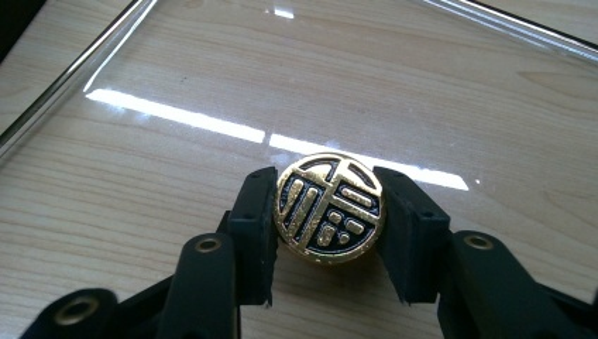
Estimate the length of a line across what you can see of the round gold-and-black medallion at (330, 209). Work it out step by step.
Physical size ≈ 3.0 cm
Edges: (330, 153), (330, 263)
Apparent size = 263 - 153 = 110 px
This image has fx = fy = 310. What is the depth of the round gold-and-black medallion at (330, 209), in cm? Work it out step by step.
Distance from the camera = focal length × physical size / apparent size = 310 × 3.0 / 110 = 8.5 cm
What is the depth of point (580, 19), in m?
0.15
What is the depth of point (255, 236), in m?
0.07
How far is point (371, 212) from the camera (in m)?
0.08
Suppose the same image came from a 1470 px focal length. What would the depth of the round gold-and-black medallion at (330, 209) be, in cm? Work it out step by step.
Distance from the camera = focal length × physical size / apparent size = 1470 × 3.0 / 110 = 40.1 cm
